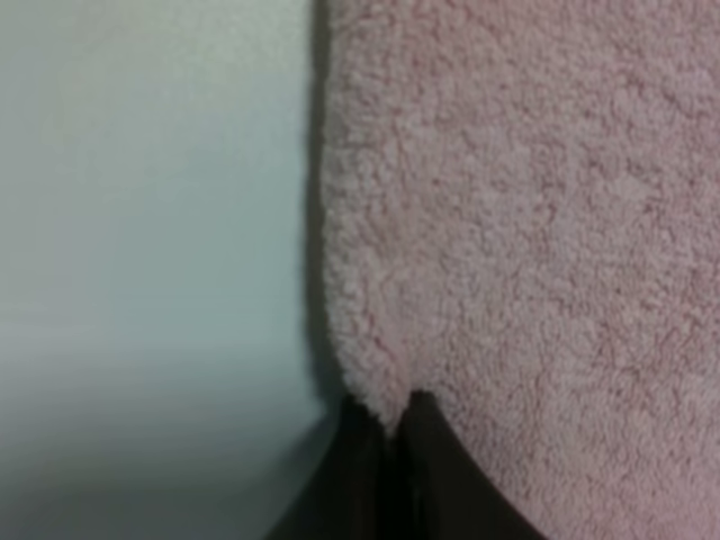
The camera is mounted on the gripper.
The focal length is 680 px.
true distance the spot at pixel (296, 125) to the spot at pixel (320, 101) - 0.5 centimeters
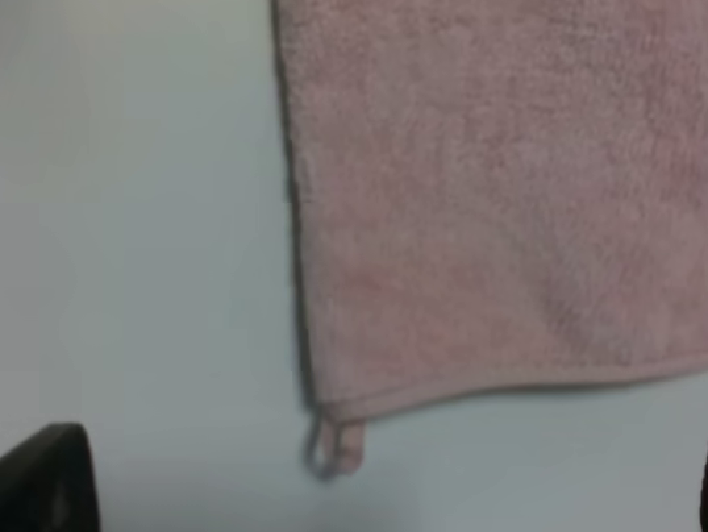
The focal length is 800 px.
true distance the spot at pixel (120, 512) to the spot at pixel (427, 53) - 16.6 centimeters
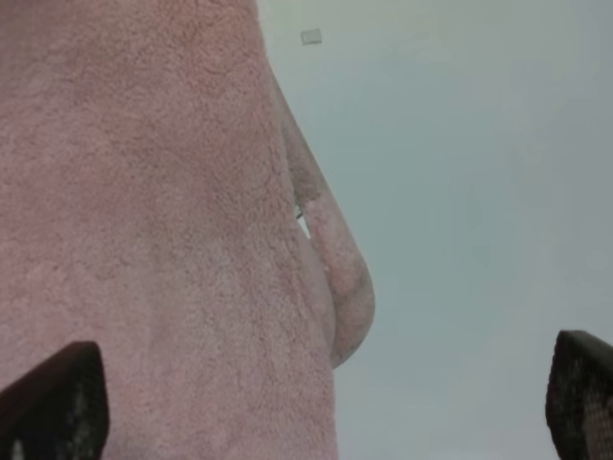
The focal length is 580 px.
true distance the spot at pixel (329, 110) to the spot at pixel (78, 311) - 12.5 centimeters
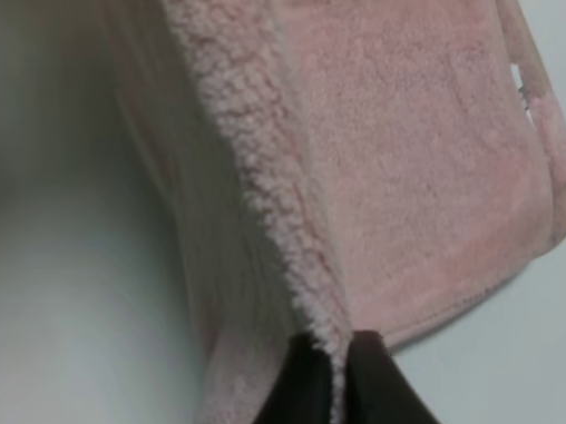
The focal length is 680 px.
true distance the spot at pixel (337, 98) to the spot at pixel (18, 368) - 16.1 centimeters
